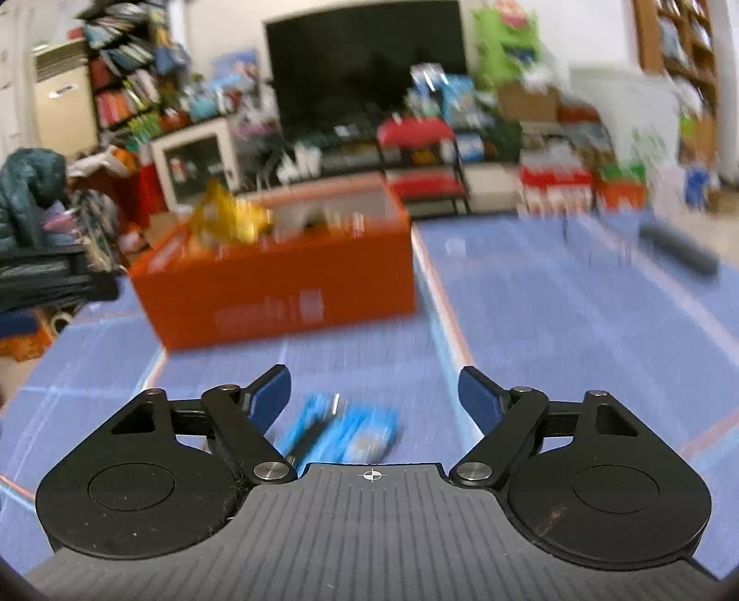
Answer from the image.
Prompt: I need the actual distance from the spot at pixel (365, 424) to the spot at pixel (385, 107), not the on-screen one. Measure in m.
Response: ~1.708 meters

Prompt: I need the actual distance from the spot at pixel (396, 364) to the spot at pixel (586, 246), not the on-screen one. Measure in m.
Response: ~0.352 meters

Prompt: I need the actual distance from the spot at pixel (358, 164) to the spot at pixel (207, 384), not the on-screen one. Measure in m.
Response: ~1.378 meters

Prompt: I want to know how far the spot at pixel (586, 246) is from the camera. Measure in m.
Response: ~0.443 meters

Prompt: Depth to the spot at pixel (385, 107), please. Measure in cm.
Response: ~158.7 centimeters

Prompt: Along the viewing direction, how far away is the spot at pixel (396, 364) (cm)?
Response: ~29.6 centimeters

